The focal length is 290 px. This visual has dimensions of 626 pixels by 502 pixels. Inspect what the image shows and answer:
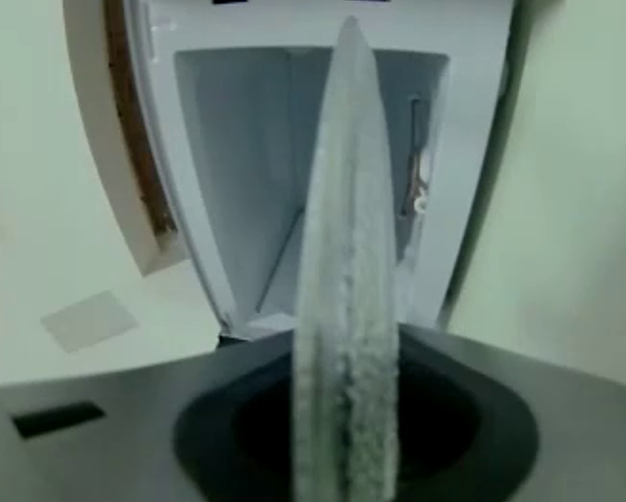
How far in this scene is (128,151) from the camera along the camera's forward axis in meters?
0.61

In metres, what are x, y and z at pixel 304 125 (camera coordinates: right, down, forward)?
(-0.016, -0.184, 0.398)

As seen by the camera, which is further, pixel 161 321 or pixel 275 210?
pixel 161 321

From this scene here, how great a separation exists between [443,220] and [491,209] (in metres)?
0.04

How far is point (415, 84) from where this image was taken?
29.8 cm

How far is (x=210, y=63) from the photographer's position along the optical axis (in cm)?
18.8

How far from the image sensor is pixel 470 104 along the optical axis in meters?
0.13

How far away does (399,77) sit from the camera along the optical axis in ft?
1.06

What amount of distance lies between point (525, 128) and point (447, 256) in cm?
11.8

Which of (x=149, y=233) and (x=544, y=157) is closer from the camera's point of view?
(x=544, y=157)

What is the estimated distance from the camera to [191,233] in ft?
0.82

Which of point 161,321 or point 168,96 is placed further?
point 161,321

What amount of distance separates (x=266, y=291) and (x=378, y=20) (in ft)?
1.06

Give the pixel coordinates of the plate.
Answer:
(348, 268)

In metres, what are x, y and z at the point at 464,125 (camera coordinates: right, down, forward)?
(0.090, -0.072, 0.144)

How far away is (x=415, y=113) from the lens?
11.57 inches

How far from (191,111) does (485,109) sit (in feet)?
0.65

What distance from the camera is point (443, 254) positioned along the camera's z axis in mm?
218
